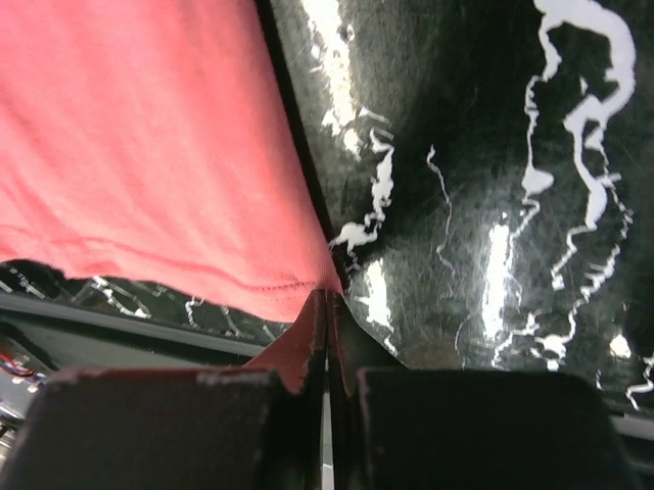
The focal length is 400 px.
[INFO] lens-to-point at [586, 354] distance: 13.9 cm
[INFO] lens-to-point at [379, 305] distance: 15.7 cm
[INFO] lens-to-point at [36, 84] distance: 12.9 cm
[INFO] lens-to-point at [355, 348] distance: 9.2 cm
